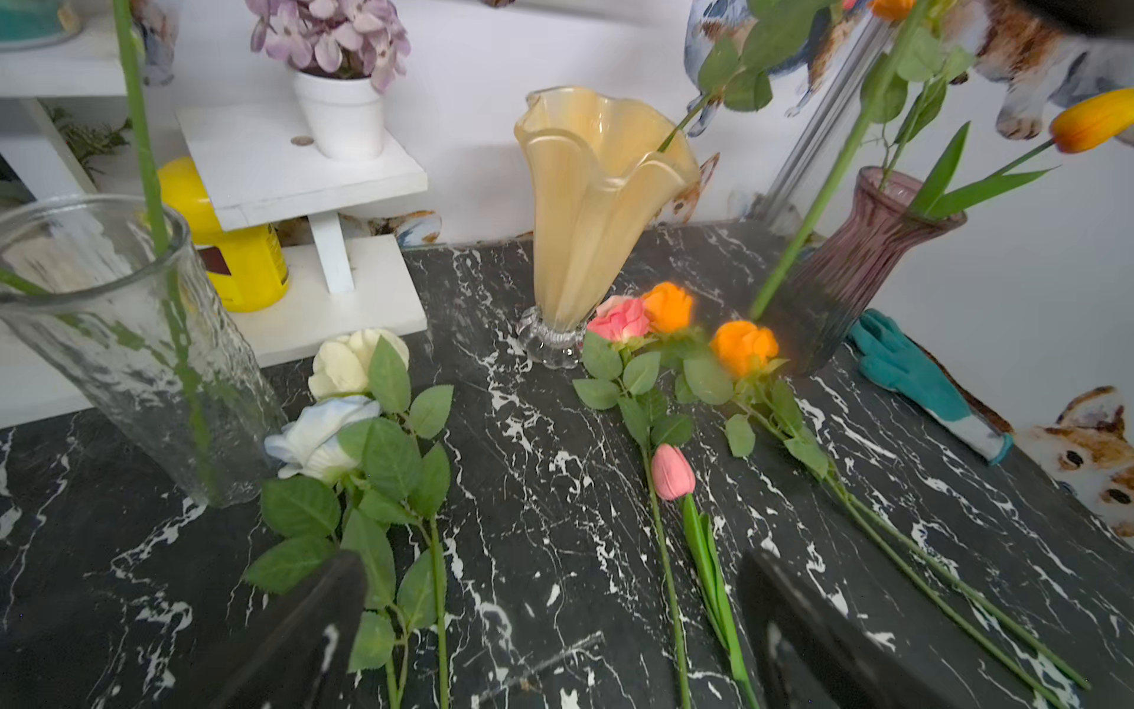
how wide would u say the orange rose @ (746,345) is
Give it in inches. Tell me briefly.
Answer: About 2.4 inches, judging by the image.
What depth does the camera see the pink tulip bud @ (675,481) at? Give it in inches. Tell me briefly.
Answer: It's about 13.5 inches away.
Which one is closer up, the orange rose @ (746,345) or the teal glove? Tell me briefly.
Answer: The nearer one is the orange rose.
